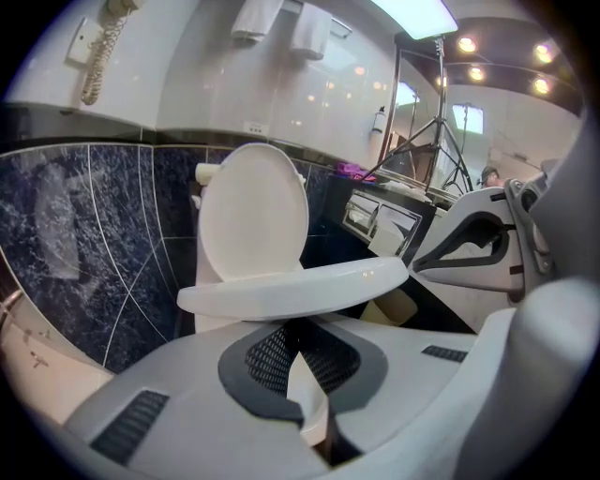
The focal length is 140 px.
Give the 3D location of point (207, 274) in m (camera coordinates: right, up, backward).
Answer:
(-0.328, -0.132, -0.457)

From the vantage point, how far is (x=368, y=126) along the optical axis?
2.110ft

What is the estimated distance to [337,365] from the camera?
0.213ft

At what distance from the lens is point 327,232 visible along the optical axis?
3.001ft

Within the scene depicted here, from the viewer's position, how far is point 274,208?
0.456 m

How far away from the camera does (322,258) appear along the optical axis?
101.5 centimetres

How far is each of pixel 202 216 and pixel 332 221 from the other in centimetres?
59.2

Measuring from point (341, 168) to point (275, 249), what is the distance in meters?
0.540

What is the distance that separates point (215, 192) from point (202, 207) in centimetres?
5.6

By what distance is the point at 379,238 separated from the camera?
483 mm

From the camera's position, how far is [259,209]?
43.6 centimetres

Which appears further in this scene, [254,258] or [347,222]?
[347,222]

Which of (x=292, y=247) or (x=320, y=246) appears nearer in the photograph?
(x=292, y=247)

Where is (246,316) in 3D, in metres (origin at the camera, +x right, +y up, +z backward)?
(-0.035, -0.053, -0.085)

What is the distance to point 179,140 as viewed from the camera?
381mm

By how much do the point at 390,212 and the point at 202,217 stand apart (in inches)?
23.67

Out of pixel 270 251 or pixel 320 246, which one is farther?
pixel 320 246
